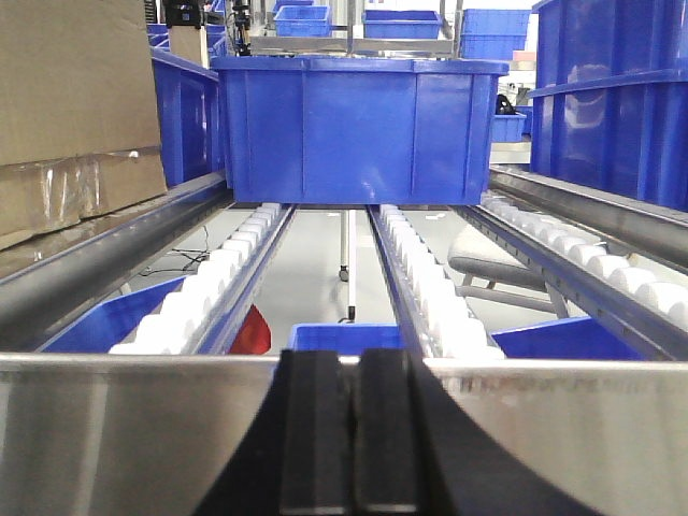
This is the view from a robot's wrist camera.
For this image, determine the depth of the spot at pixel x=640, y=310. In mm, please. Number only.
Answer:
347
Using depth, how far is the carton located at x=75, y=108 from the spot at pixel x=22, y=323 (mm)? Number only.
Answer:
192
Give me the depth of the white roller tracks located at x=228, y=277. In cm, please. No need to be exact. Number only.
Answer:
38
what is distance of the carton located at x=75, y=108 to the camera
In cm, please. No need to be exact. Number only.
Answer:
43
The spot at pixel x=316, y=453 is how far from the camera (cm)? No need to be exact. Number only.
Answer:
8
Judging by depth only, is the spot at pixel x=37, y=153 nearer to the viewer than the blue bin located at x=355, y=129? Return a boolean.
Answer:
true
